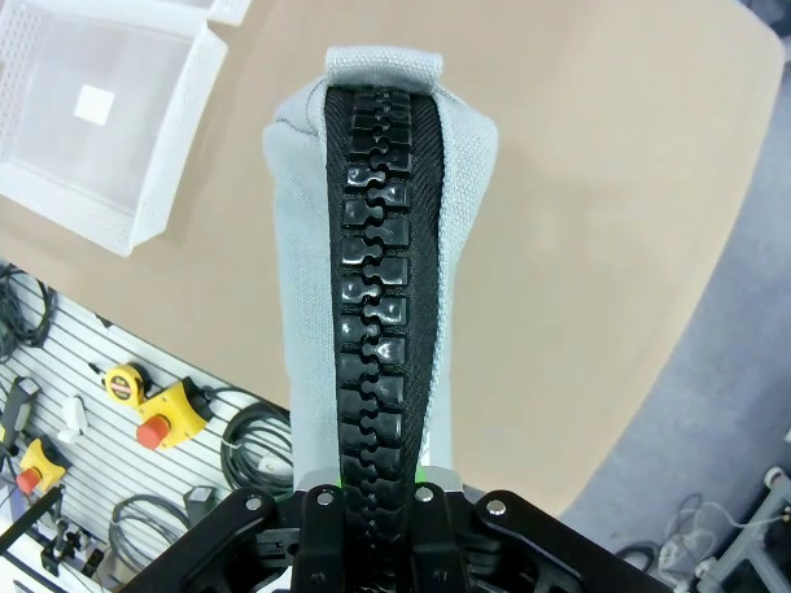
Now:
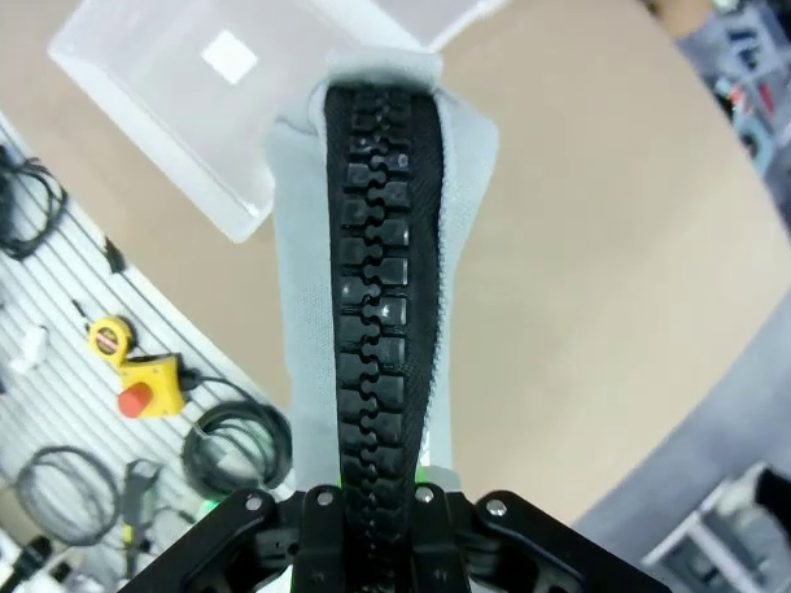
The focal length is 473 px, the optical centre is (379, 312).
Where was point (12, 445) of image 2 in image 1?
[94, 511]
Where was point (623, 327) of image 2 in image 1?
[582, 185]
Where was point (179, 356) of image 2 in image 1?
[187, 379]
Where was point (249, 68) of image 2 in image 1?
[110, 106]
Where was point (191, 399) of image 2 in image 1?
[213, 414]
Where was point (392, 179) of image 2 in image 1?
moved
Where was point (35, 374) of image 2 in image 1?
[84, 439]
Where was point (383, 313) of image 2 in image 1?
moved
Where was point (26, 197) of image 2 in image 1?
[25, 291]
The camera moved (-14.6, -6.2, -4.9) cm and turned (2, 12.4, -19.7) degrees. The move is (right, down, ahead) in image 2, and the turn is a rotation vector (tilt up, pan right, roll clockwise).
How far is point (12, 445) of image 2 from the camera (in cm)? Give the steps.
In image 1: (94, 511)
Lens distortion: too large to triangulate
Depth ≈ 63.8 cm
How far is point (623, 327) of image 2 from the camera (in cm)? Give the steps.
In image 1: (582, 185)
Lens distortion: too large to triangulate
Depth ≈ 47.0 cm
